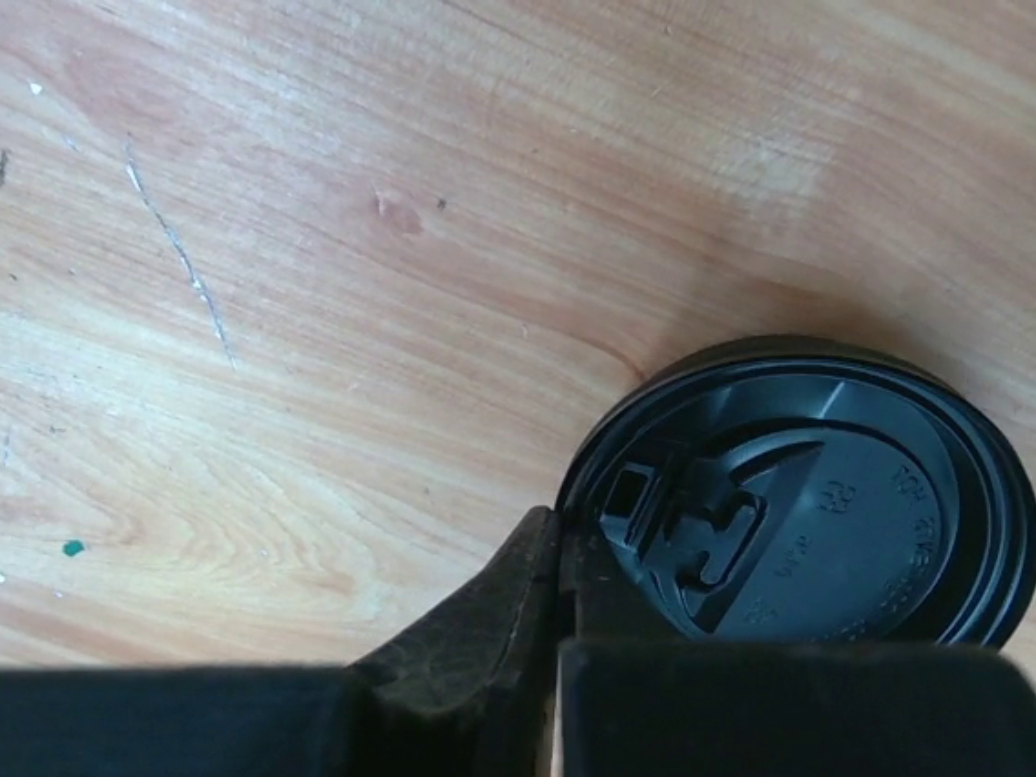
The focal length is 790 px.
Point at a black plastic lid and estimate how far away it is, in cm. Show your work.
Position in the image: (797, 484)
Edge pixels: (564, 483), (1031, 493)
Size in the image = √((1031 - 564)² + (493 - 483)²) = 467 px
Physical size ≈ 8.4 cm
Distance = focal length × physical size / size in the image = 790 × 8.4 / 467 = 14.2 cm
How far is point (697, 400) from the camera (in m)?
0.139
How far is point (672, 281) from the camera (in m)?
0.146
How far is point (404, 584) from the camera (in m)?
0.185
